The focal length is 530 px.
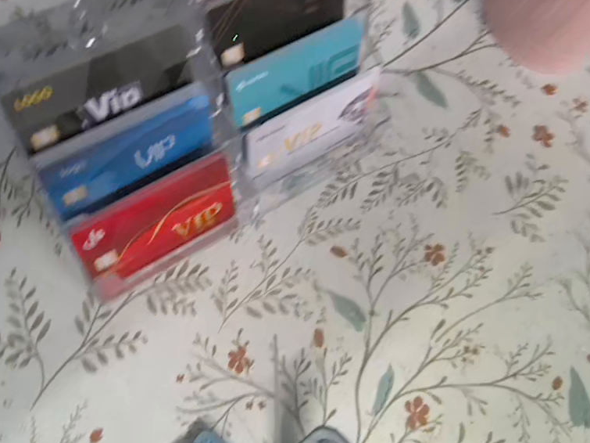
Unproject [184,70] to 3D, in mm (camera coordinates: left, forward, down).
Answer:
(55, 256, -70)

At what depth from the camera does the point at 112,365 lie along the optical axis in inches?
11.14

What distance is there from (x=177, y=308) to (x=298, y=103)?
0.129 m

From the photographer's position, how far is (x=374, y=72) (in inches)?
12.07

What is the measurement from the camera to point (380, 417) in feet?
1.006

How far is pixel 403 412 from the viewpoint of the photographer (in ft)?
1.018

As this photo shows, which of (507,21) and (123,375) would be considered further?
(507,21)

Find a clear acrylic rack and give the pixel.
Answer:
(89, 26)

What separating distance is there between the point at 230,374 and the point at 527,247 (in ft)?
0.690

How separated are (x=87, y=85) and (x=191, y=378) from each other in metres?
0.153

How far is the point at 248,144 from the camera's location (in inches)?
11.08

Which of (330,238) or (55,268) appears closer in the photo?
(55,268)

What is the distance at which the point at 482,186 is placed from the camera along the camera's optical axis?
364mm

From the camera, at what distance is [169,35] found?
0.241 metres

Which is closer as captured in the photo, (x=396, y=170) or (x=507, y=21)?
(x=396, y=170)

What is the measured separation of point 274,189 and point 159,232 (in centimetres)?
8.1

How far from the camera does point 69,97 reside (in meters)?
0.230

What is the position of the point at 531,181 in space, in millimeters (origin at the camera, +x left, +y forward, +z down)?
(-166, 374, -27)
